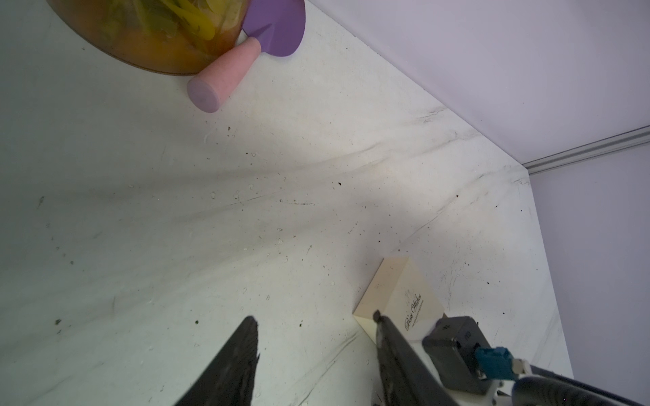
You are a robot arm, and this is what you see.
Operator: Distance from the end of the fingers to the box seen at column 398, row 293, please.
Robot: Approx. 0.161 m
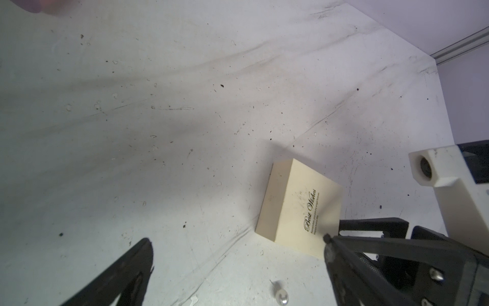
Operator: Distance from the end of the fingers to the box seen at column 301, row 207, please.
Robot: Approx. 0.098 m
